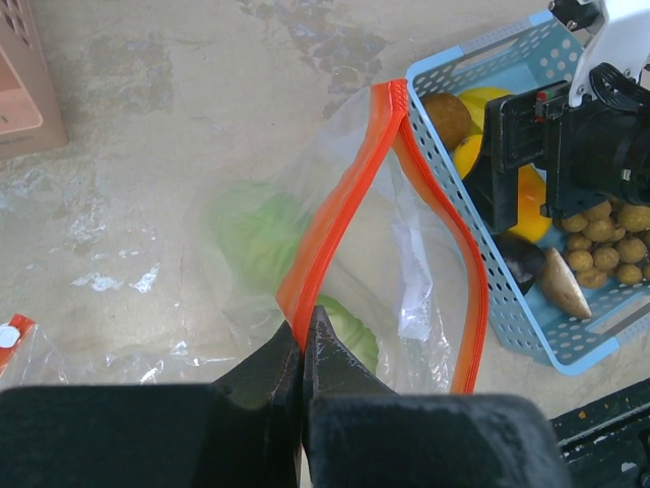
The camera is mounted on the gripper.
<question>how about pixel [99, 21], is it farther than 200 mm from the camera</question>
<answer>Yes.</answer>
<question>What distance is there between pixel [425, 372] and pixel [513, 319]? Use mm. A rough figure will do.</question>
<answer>Around 99 mm.</answer>
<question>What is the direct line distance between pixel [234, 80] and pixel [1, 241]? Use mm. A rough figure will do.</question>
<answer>Approximately 253 mm.</answer>
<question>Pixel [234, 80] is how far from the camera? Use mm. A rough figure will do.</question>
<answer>I'd estimate 391 mm.</answer>
